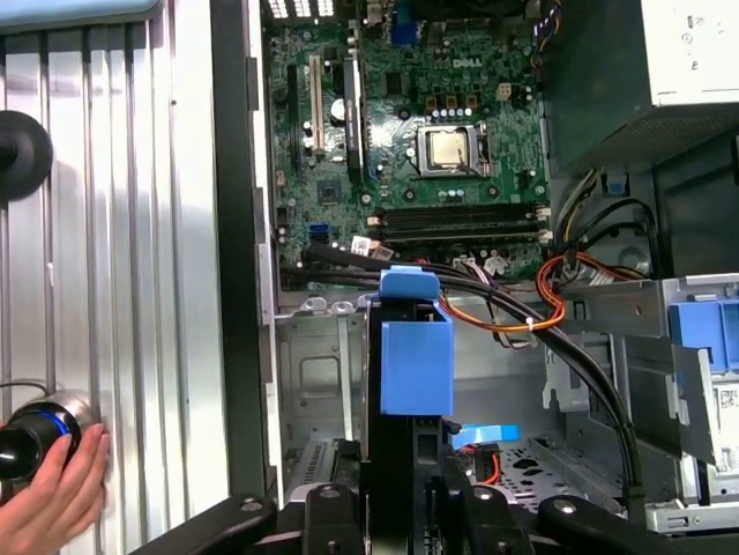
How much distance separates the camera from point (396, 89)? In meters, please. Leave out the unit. 0.412
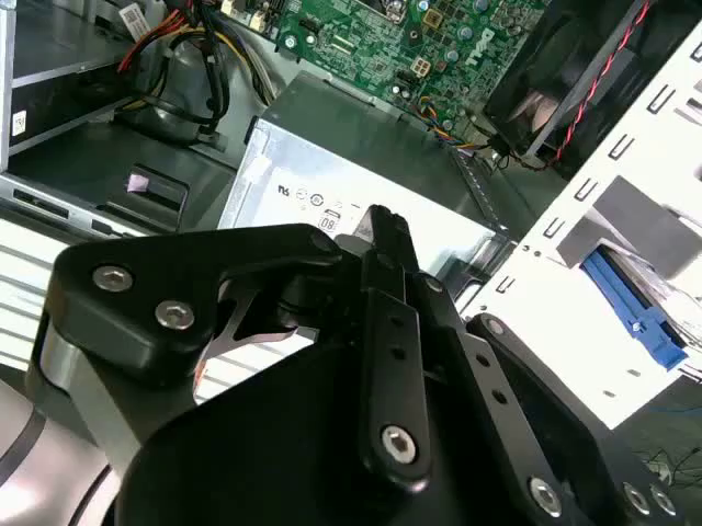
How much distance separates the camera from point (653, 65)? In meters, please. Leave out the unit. 0.170
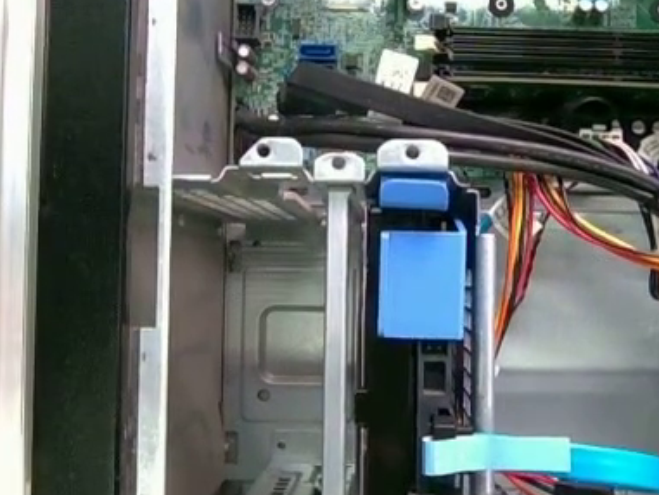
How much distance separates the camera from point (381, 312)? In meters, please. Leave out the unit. 0.165
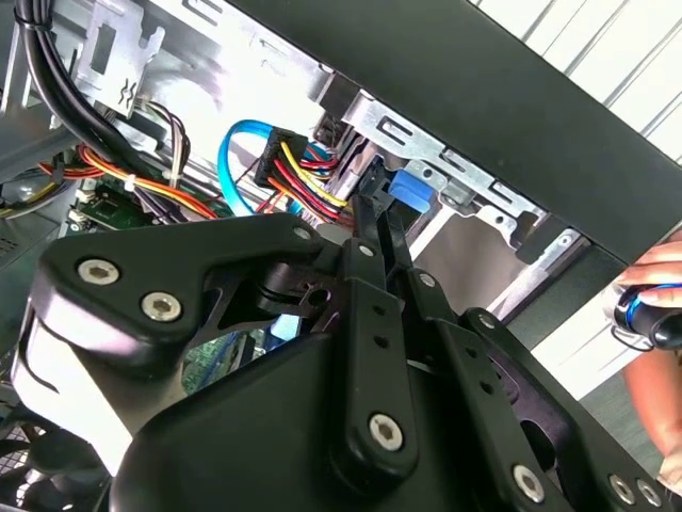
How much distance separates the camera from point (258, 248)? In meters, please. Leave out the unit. 0.097
